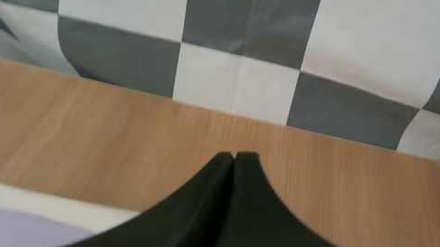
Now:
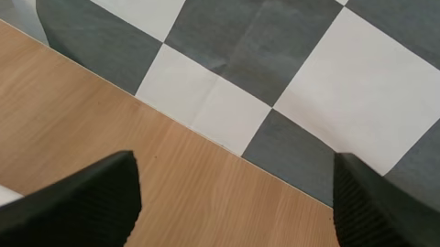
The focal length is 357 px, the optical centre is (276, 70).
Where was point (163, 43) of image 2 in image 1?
[181, 42]
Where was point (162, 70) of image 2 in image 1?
[189, 68]
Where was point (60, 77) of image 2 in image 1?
[103, 101]
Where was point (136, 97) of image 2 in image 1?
[173, 99]
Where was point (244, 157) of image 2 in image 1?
[289, 125]
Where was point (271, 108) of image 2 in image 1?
[299, 71]
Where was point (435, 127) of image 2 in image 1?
out of view
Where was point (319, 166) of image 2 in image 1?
[362, 112]
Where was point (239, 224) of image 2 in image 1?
[301, 185]
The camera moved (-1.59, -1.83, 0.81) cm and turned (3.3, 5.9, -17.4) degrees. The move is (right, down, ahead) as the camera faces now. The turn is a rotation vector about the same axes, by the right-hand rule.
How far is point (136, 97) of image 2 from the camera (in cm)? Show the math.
In image 1: (173, 99)
Lens distortion: small
With the camera's turn undone = (173, 99) rotated by (-3.3, -5.9, 17.4) degrees = (124, 82)
Shift in y = 82 - 97 = -15 px
Pixels from centre = 82 - 70 = 12 px
Depth = (focal length * move down - pixels from centre * move ahead) / shift = (357 * (-1.83) - 12 * 0.81) / (-15) = (-653.31 - 9.72) / (-15) = -663.03 / (-15) = 44.2 cm
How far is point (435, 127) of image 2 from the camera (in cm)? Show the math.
In image 1: out of view, so can't triangulate
Estimated depth ~ 38.6 cm
